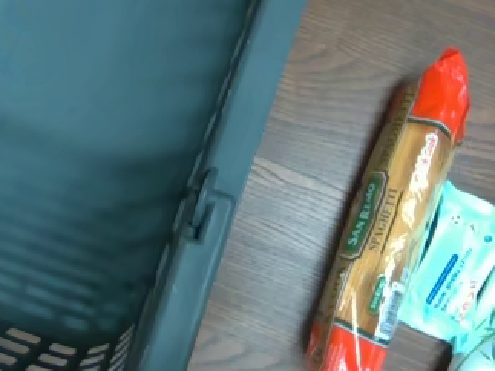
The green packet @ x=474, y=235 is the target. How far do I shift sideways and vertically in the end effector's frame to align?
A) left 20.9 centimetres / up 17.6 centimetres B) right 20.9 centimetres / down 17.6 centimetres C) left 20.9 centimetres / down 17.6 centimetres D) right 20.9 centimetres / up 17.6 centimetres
B
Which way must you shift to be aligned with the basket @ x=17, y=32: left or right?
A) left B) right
A
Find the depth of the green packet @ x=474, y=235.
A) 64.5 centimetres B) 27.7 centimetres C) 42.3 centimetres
C
